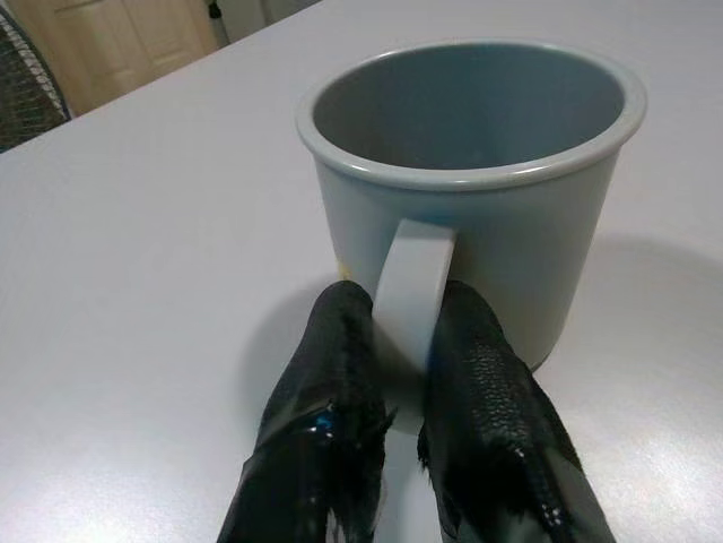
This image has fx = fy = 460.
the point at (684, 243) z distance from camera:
17.8 cm
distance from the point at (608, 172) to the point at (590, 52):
4.3 cm
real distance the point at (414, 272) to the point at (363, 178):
2.1 cm
